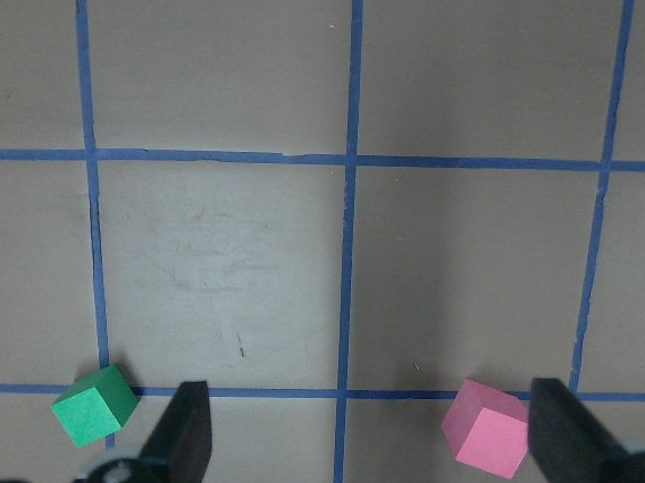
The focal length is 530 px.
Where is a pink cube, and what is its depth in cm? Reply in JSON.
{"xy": [486, 421], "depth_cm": 48.6}
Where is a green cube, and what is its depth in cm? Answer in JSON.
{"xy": [98, 404], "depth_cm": 49.0}
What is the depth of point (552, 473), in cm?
12.9
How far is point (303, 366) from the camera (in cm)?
53.8
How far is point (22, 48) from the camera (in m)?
0.466
